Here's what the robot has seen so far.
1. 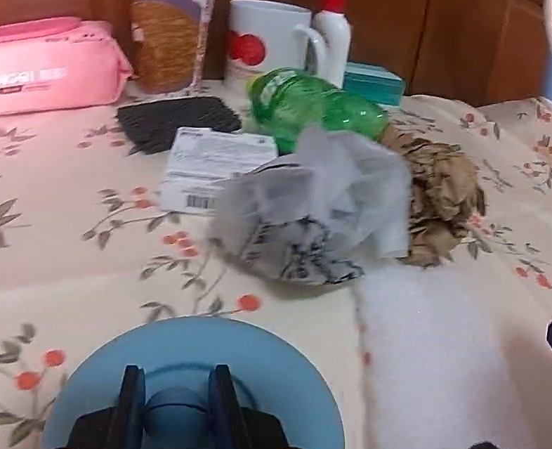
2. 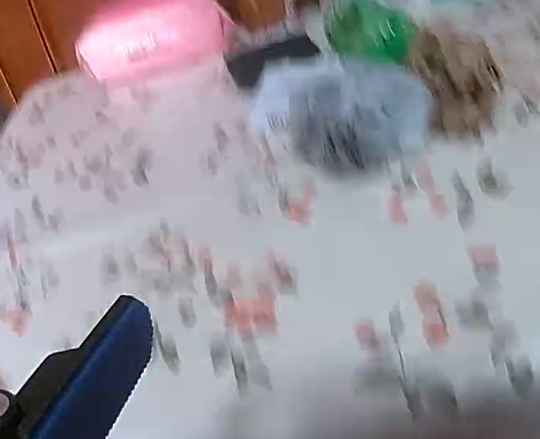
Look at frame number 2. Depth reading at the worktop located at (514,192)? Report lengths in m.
roughly 0.274 metres
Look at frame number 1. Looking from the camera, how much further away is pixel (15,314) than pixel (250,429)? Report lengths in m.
roughly 0.072 metres
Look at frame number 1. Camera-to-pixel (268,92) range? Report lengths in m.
roughly 0.303 metres
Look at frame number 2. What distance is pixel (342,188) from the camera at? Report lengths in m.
roughly 0.315 metres
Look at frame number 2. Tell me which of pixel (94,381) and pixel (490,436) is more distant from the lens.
pixel (490,436)
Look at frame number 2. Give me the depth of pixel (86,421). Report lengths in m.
roughly 0.087 metres
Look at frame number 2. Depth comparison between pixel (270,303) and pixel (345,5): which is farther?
pixel (345,5)
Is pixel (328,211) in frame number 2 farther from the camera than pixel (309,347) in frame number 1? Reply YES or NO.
YES
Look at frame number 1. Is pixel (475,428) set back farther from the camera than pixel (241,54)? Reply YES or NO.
NO
